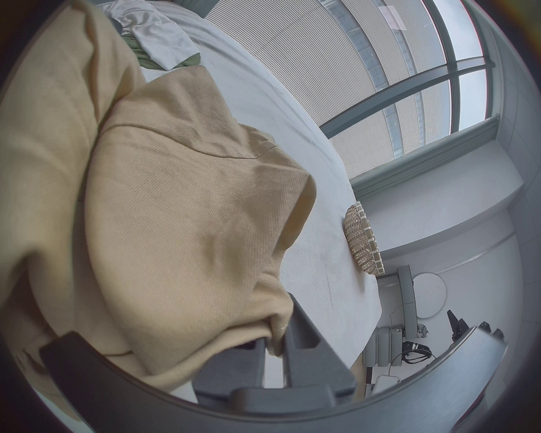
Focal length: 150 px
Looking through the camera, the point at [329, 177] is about 0.568 m away.
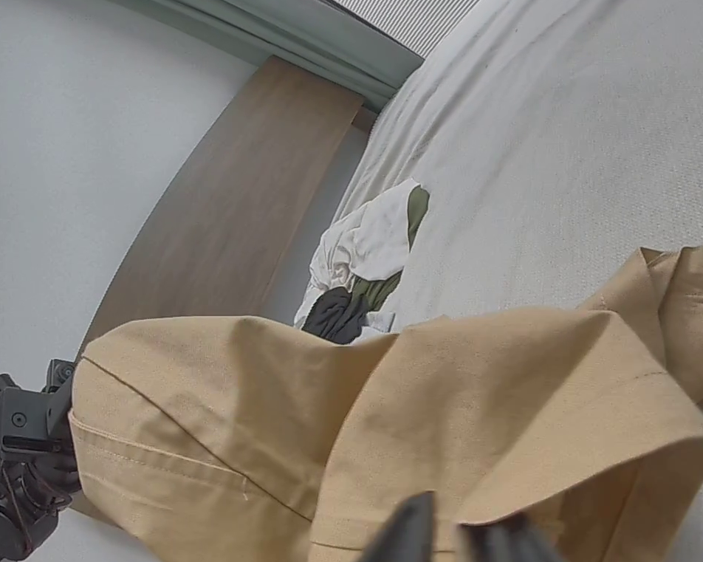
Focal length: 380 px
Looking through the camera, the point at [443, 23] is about 1.093 m away.
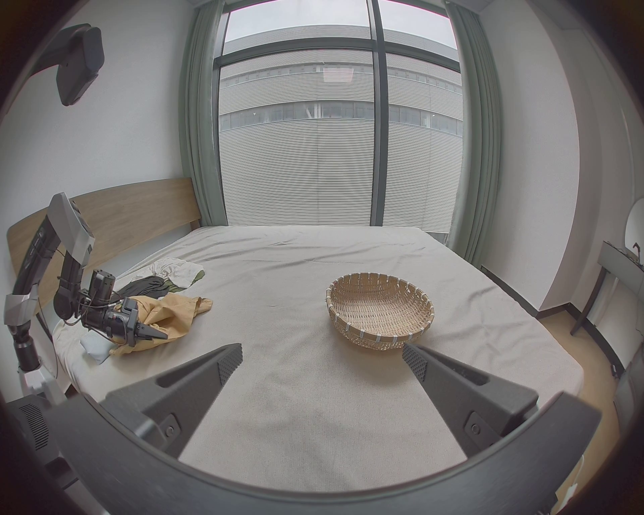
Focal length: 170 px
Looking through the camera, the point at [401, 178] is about 1.244 m away.
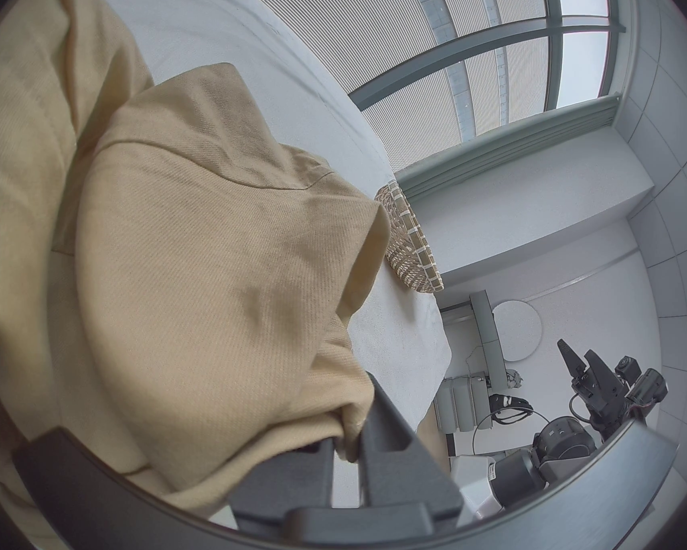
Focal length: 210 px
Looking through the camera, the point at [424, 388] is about 0.426 m away.
